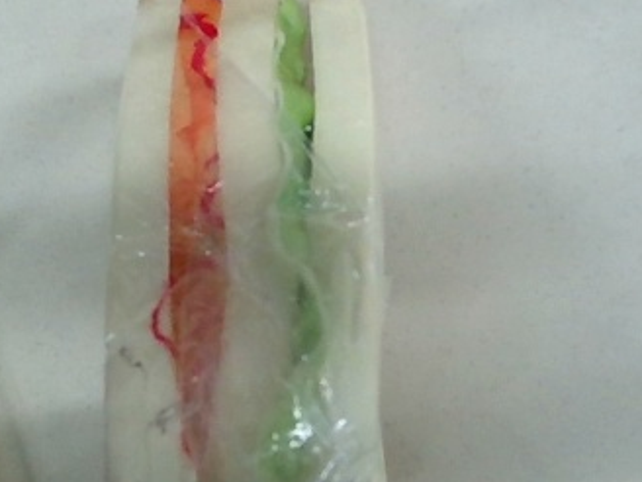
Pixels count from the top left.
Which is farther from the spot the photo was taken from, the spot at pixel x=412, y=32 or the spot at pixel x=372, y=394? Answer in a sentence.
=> Comparing the spot at pixel x=412, y=32 with the spot at pixel x=372, y=394, the object at greater depth is the spot at pixel x=412, y=32.
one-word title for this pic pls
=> Sandwich
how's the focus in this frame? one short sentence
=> It's soft and a bit blurry, with little fine detail.
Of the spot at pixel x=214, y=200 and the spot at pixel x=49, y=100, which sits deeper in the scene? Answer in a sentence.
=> Ranking the spot at pixel x=214, y=200 and the spot at pixel x=49, y=100 by depth, the farther comes out as the spot at pixel x=49, y=100.
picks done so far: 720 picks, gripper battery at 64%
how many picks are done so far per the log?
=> 720 picks
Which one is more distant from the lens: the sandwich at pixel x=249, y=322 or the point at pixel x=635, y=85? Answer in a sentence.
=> Measured from the camera, the farther of the sandwich at pixel x=249, y=322 and the point at pixel x=635, y=85 is the point at pixel x=635, y=85.
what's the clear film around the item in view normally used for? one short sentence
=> It wraps food to keep it fresh and clean.
